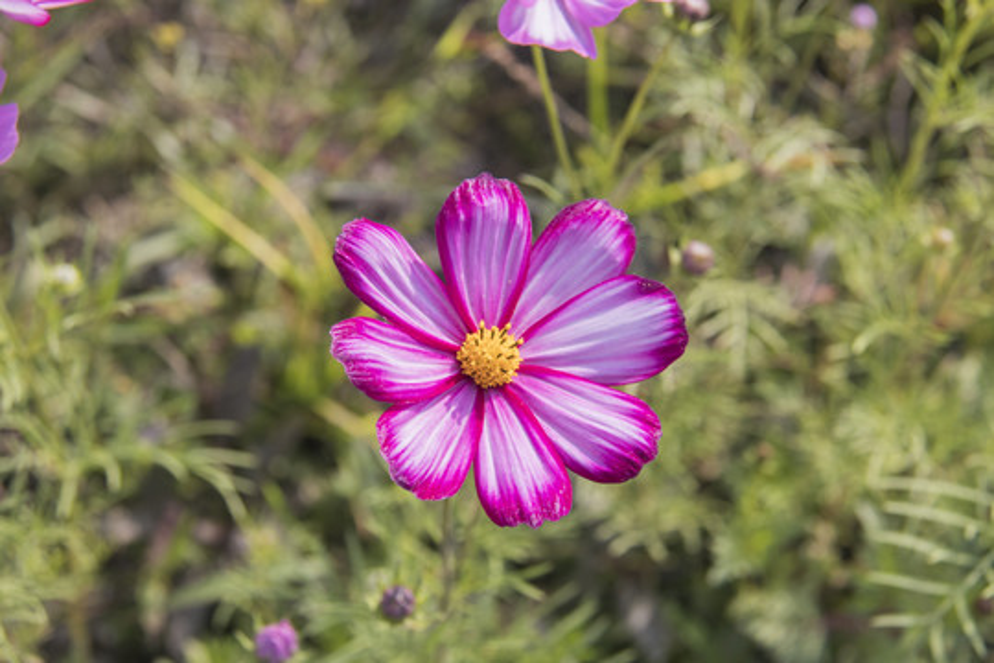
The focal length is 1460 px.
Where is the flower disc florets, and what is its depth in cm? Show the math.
Position in the image: (490, 356)
Edge pixels: (479, 385), (508, 323)
Size in pixels = sqrt((508 - 479)^2 + (385 - 323)^2) = 68 px
Actual size ≈ 1.3 cm
Depth = focal length * actual size / size in pixels = 1460 * 1.3 / 68 = 27.9 cm
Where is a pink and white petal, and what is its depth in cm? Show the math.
Position in the image: (610, 334)
Edge pixels: (520, 350), (681, 319)
Size in pixels = sqrt((681 - 520)^2 + (350 - 319)^2) = 164 px
Actual size ≈ 3.2 cm
Depth = focal length * actual size / size in pixels = 1460 * 3.2 / 164 = 28.5 cm
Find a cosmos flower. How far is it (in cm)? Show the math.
Position in the image: (508, 350)
Edge pixels: (335, 244), (656, 442)
Size in pixels = sqrt((656 - 335)^2 + (442 - 244)^2) = 377 px
Actual size ≈ 7.2 cm
Depth = focal length * actual size / size in pixels = 1460 * 7.2 / 377 = 27.9 cm
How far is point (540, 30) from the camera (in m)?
0.280
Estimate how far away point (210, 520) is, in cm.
42.0
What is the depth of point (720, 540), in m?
0.404
